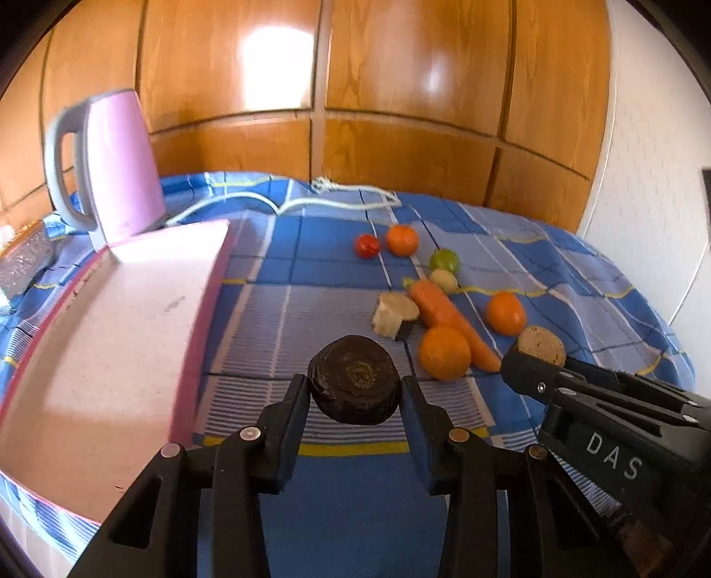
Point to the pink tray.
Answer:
[111,356]

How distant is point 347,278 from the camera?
0.864 ft

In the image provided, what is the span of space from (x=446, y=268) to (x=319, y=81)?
0.41 m

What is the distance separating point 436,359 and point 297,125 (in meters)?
0.47

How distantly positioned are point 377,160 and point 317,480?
520 millimetres

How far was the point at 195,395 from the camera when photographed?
0.446ft

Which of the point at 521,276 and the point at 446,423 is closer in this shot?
the point at 446,423

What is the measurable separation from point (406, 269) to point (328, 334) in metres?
0.13

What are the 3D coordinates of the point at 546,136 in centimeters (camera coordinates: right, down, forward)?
(45.7, -41.0, 42.5)

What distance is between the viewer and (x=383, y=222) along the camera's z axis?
1.246ft

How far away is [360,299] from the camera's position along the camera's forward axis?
241 millimetres

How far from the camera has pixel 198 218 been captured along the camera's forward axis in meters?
0.36

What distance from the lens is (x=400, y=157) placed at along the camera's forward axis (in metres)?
0.47

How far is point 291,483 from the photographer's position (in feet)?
0.37

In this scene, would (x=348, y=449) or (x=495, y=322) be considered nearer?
(x=348, y=449)

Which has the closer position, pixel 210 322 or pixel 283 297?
pixel 210 322

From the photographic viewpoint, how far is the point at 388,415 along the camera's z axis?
110 millimetres

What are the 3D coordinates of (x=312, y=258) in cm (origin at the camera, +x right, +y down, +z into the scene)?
(-4.4, -5.6, 28.8)
